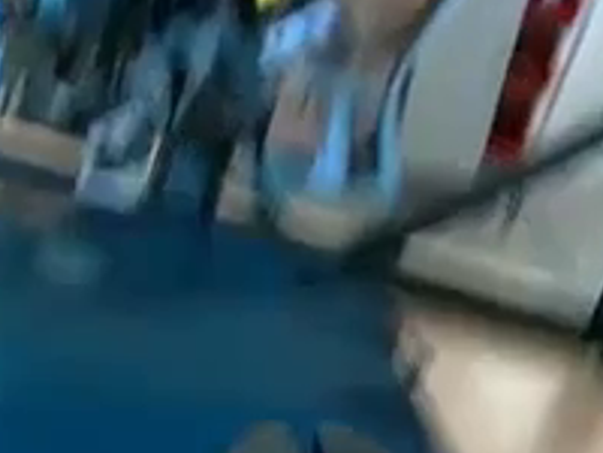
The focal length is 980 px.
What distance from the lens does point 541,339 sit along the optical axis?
30.32 inches

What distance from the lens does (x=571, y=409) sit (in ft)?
2.14

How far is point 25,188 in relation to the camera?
75.5 centimetres

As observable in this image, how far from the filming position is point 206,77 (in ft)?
1.90

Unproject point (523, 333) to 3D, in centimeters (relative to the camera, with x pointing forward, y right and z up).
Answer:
(77.3, 17.0, -8.4)

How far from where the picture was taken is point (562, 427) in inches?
24.38

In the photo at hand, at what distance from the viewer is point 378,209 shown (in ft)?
2.65

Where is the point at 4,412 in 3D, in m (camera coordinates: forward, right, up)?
(0.283, -0.089, -0.055)

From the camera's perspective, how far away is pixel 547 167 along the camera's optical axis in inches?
29.64

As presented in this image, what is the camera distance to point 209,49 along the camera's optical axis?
57.8cm

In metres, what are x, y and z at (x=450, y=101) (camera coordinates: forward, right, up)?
(3.660, 0.533, 0.449)

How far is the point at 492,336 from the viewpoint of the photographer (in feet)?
2.45
